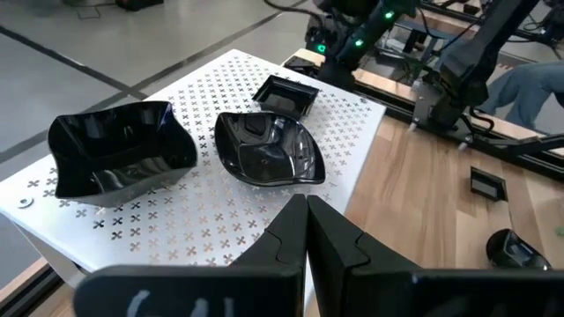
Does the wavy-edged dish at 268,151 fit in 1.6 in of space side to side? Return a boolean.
false
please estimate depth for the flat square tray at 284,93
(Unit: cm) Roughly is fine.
33 cm
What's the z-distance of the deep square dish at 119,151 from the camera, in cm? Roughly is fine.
23 cm
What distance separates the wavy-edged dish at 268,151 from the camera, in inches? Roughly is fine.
10 in
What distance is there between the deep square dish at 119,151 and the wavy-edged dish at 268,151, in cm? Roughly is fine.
12 cm
